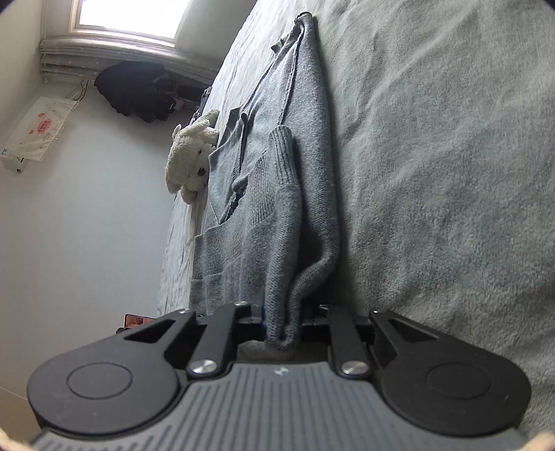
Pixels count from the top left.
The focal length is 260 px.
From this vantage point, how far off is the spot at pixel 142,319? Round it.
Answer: 64 centimeters
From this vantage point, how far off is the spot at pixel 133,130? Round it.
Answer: 209 centimeters
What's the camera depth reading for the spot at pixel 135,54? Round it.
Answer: 176 centimeters
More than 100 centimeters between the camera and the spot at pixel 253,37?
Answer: no
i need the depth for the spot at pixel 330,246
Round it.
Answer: 12 centimeters
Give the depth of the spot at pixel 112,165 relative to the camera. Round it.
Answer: 188 centimeters
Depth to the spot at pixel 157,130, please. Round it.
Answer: 222 centimeters
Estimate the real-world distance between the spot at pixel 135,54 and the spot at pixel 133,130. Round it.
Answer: 80 centimeters
